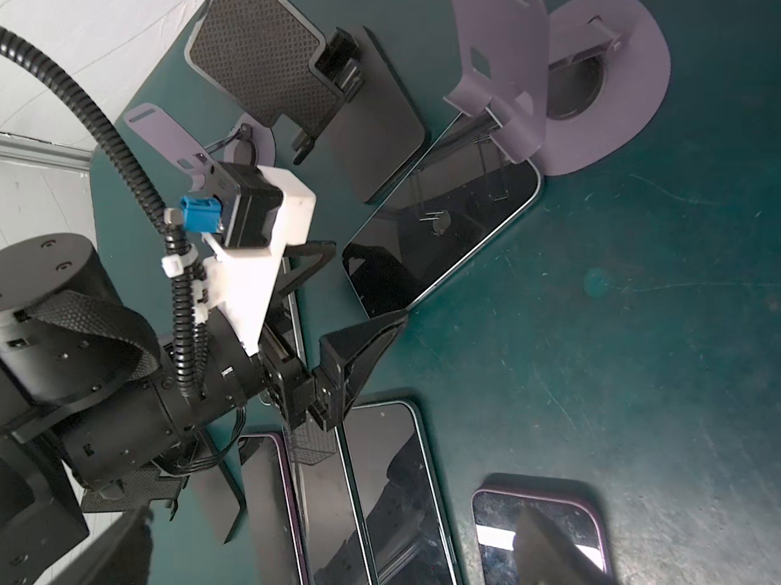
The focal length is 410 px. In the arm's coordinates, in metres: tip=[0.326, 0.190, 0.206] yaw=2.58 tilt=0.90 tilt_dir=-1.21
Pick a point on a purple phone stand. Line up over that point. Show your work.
Purple phone stand: at (598, 37)
Where the gripper would land: (570, 400)
Gap right in the picture ≈ 0.020 m
Gap up in the picture ≈ 0.176 m
Picture right, in the arm's axes = (cos(yaw), sin(yaw)) = (cos(2.58), sin(2.58)) = (-0.846, 0.533)
Picture up, in the arm's axes = (-sin(yaw), cos(yaw)) = (-0.533, -0.846)
Move = gap right × picture right + gap up × picture up = 0.020 × (-0.846, 0.533) + 0.176 × (-0.533, -0.846) = (-0.111, -0.138) m
New position = tip + move = (0.326, 0.190) + (-0.111, -0.138) = (0.215, 0.052) m
Distance to move = √((-0.111)² + (-0.138)²) = 0.177 m
Lined up before the move (within 0.02 m)? 0.177 ≥ 0.02, so no
